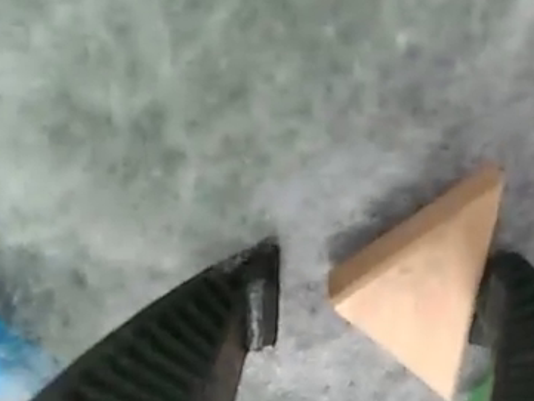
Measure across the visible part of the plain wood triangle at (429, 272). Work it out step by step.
Real span: about 2.2 cm
Opposite edges: (354, 254), (478, 284)
Span in pixels = sqrt((478 - 354)^2 + (284 - 254)^2) = 128 px
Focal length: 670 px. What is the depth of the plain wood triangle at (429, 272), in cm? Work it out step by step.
Distance = focal length * real span / span in pixels = 670 * 2.2 / 128 = 11.5 cm
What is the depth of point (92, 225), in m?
0.11
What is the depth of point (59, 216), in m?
0.11
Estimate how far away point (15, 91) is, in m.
0.09
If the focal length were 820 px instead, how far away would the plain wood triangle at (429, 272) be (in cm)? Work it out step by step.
Distance = focal length * real span / span in pixels = 820 * 2.2 / 128 = 14.1 cm
